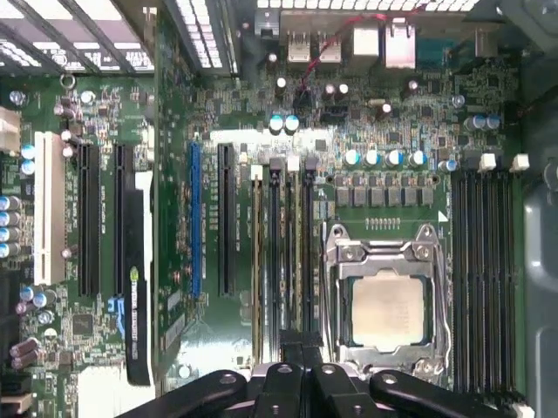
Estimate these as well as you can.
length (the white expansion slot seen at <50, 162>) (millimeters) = 86
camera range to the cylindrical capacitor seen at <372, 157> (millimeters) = 206
